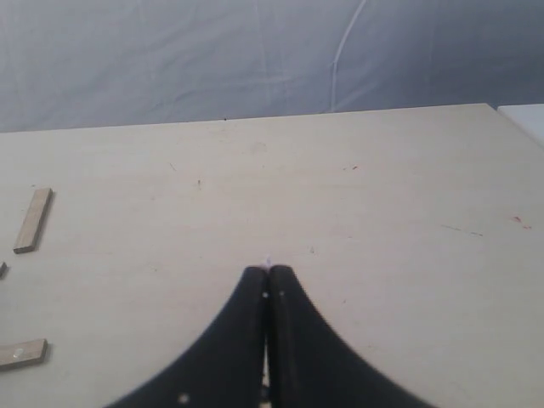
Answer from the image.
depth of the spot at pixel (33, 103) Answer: Approximately 80.8 centimetres.
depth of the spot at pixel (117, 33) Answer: Approximately 76.5 centimetres.
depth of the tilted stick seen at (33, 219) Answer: Approximately 47.9 centimetres.
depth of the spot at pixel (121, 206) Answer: Approximately 49.3 centimetres.
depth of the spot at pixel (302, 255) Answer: Approximately 40.9 centimetres.
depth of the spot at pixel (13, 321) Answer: Approximately 35.7 centimetres.
